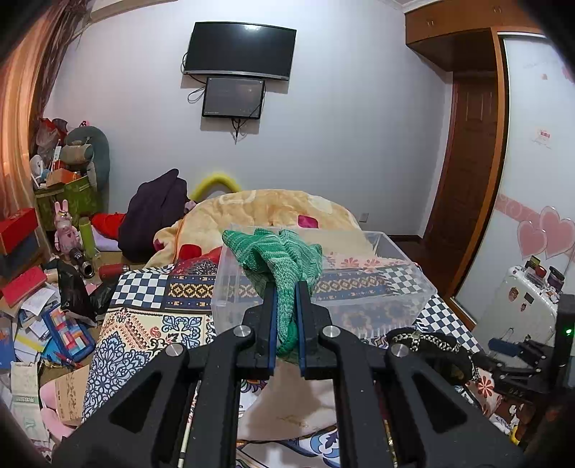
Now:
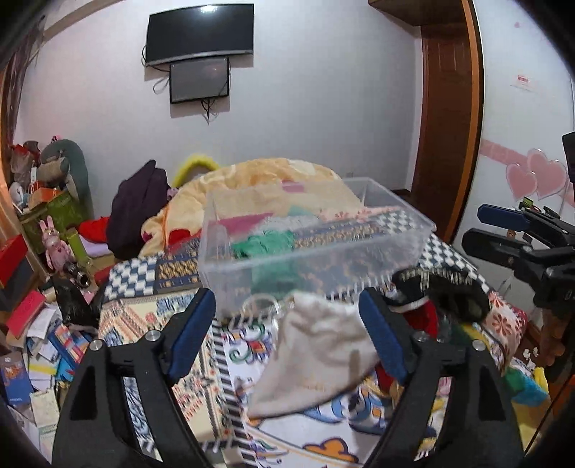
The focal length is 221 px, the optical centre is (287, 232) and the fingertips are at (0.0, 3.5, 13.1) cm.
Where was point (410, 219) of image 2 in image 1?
[416, 276]
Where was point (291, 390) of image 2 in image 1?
[275, 421]
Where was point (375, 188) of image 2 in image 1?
[386, 242]
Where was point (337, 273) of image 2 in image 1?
[337, 322]
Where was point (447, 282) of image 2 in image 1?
[435, 348]
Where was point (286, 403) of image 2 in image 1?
[269, 432]
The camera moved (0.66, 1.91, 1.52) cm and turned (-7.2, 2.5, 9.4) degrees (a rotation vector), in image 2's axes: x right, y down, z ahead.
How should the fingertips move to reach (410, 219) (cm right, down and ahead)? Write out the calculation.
In image 1: (416, 276)
Lens distortion: too large to triangulate
Depth by eye ≈ 25.7 cm
Right of the camera ≈ 16.1 cm
Down from the camera ≈ -1.7 cm
From the fingertips = (right, down, depth) - fingertips = (16.1, -1.7, 25.7) - (0.0, 3.5, 13.1) = (16.1, -5.2, 12.6) cm
Would the fingertips close on that exact spot? no
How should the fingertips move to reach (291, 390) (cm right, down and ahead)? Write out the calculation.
In image 1: (275, 421)
Lens distortion: too large to triangulate
Depth by eye ≈ 12.9 cm
Right of the camera ≈ 0.2 cm
Down from the camera ≈ 11.3 cm
From the fingertips = (right, down, depth) - fingertips = (0.2, 11.3, 12.9) - (0.0, 3.5, 13.1) = (0.2, 7.8, -0.2) cm
Would the fingertips close on that exact spot? no
